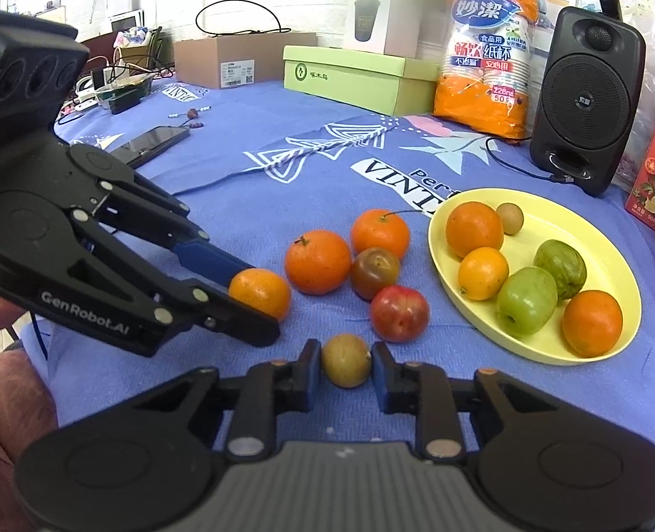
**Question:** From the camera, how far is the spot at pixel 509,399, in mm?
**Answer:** 74 mm

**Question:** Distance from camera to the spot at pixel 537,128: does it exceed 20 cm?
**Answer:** yep

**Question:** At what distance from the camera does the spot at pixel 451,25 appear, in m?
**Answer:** 0.394 m

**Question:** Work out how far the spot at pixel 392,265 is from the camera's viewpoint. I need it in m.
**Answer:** 0.198 m

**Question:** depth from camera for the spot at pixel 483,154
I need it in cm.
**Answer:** 37.0 cm

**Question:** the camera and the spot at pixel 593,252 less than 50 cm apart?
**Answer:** yep

